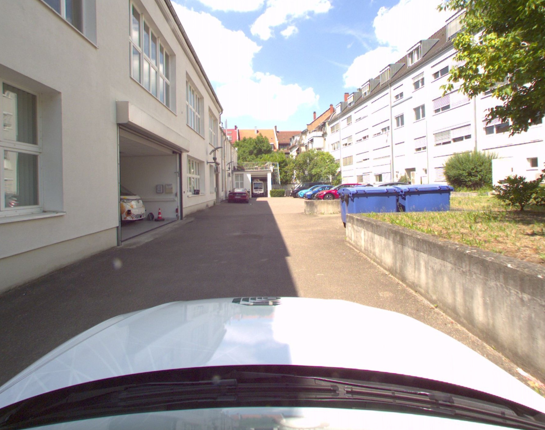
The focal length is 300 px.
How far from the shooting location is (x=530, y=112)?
5107 millimetres

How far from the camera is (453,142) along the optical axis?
101 ft

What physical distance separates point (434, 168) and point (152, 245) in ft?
90.1

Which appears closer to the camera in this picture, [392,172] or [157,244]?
[157,244]

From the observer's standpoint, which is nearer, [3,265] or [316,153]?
[3,265]

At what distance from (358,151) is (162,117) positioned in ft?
119

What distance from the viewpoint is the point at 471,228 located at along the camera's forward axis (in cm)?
436

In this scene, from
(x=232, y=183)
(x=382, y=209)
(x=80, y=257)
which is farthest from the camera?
(x=232, y=183)

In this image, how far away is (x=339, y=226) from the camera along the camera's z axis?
10190 mm

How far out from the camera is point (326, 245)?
23.5ft

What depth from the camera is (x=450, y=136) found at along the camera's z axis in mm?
25604

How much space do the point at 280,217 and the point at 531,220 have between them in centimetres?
920

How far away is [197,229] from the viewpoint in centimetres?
1044

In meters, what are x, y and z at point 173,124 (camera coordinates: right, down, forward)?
(-4.37, -3.90, 12.42)

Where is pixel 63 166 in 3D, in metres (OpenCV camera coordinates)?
(-4.01, -0.91, 5.36)

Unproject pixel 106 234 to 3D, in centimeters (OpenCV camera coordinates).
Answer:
(-408, 46, 712)

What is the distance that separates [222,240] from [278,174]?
41.9 metres

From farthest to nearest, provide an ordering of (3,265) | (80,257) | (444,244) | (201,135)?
(201,135) → (80,257) → (3,265) → (444,244)

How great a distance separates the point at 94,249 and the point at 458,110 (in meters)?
27.7

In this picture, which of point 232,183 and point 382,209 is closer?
point 382,209

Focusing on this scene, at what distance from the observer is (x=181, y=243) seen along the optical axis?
7.97 meters

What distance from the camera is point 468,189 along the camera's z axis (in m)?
17.9

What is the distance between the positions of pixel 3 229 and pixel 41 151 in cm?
189
